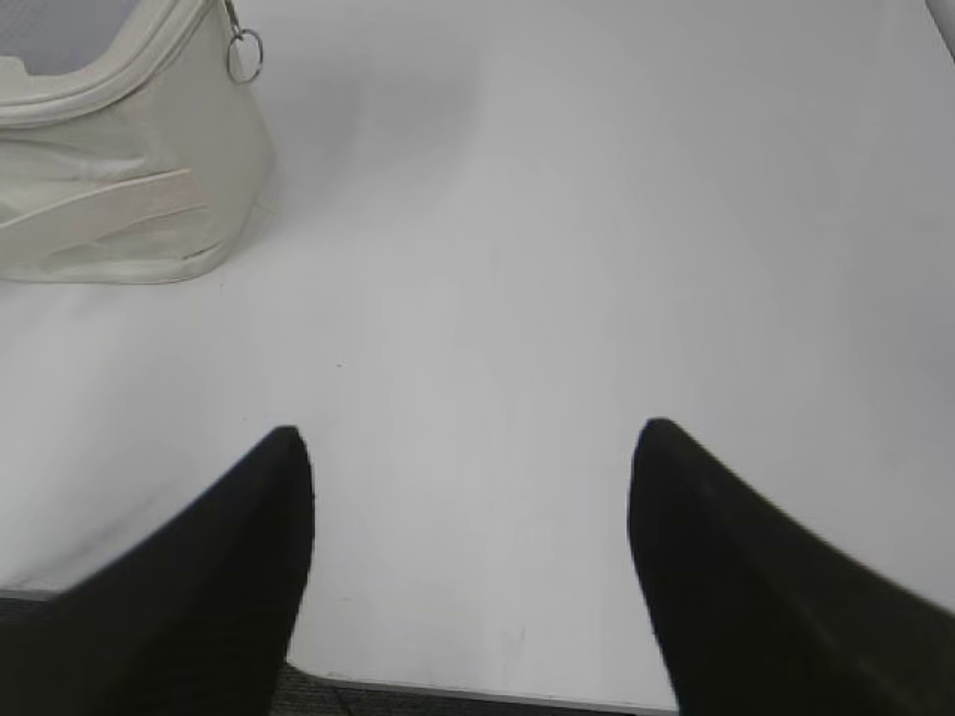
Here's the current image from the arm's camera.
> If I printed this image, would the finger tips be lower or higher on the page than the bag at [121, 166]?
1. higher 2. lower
2
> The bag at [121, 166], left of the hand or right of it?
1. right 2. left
2
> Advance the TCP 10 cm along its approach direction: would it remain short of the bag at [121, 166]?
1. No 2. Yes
2
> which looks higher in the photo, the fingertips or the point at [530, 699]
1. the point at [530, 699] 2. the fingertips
2
